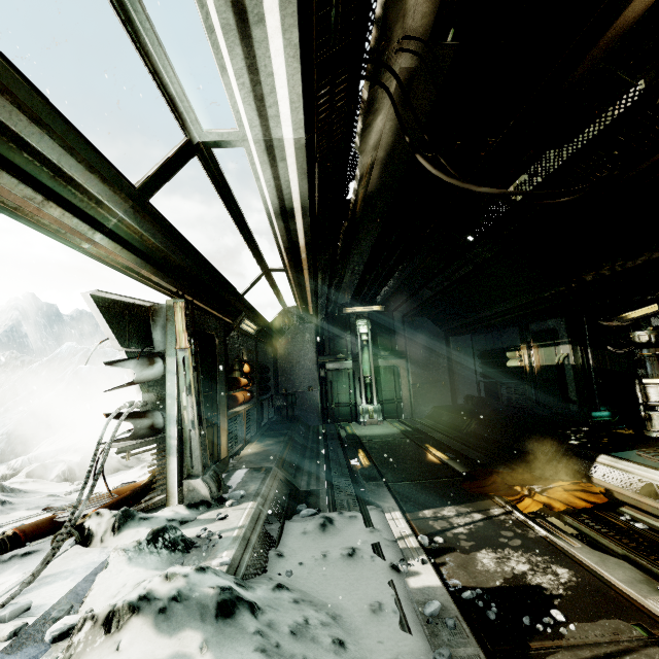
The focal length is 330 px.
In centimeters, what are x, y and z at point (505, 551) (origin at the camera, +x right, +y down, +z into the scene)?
(191, 241, 358)

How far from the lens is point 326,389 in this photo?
43.0 ft

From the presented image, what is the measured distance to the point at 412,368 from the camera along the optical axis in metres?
13.3

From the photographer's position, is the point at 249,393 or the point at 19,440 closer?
the point at 249,393

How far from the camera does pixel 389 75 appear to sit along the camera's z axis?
9.61 feet

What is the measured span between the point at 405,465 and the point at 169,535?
499 centimetres

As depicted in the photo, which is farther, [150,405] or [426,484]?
[426,484]

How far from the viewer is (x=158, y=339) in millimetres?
4504

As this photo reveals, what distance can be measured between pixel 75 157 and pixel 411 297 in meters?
9.83

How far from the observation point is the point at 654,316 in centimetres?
615

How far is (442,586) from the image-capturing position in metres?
3.02

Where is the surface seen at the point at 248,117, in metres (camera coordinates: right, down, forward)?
(-0.63, -1.65, 2.57)

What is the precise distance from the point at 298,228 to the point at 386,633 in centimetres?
435

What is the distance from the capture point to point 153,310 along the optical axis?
4484mm

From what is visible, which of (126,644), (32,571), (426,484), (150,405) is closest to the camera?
(126,644)

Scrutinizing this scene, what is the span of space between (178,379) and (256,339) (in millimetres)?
5476

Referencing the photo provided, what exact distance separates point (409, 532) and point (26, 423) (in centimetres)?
1655

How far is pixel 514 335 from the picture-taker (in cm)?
1055

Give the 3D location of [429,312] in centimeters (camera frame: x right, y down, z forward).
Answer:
(385, -65, 1263)

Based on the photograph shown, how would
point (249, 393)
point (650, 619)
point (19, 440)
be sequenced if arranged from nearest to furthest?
1. point (650, 619)
2. point (249, 393)
3. point (19, 440)

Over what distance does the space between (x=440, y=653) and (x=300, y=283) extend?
6259 millimetres

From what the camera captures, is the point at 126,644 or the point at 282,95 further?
the point at 282,95

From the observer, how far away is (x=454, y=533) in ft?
13.2
